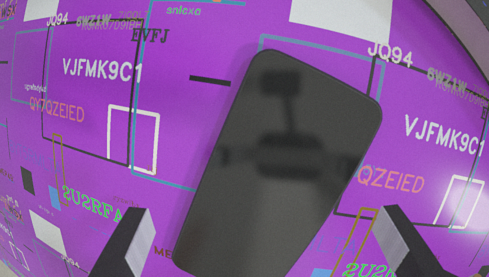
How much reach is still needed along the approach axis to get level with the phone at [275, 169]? 0.039 metres.
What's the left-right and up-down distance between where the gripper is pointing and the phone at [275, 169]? Right: 0.006 metres, up: 0.003 metres.
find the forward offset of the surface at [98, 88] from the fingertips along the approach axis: 0.073 metres.
